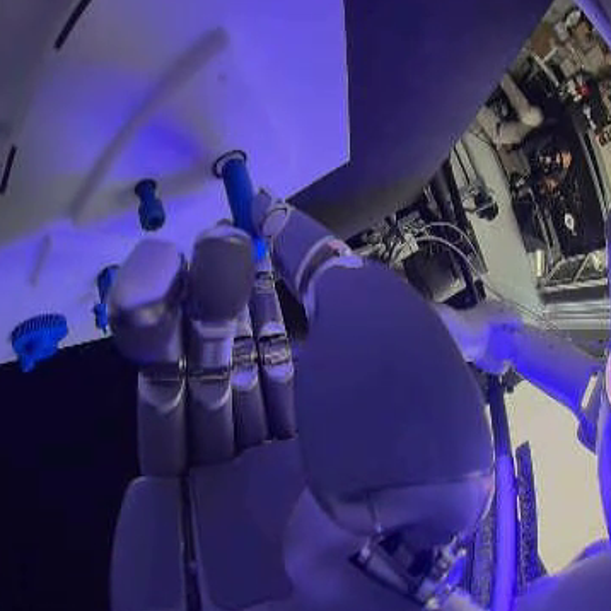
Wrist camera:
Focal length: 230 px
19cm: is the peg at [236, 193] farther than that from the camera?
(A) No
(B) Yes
A
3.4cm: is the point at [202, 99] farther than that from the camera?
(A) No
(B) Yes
B
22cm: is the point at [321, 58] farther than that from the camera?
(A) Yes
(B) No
B
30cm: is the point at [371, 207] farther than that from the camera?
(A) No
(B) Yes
B
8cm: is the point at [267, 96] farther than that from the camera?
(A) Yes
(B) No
A
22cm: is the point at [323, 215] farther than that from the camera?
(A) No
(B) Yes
B
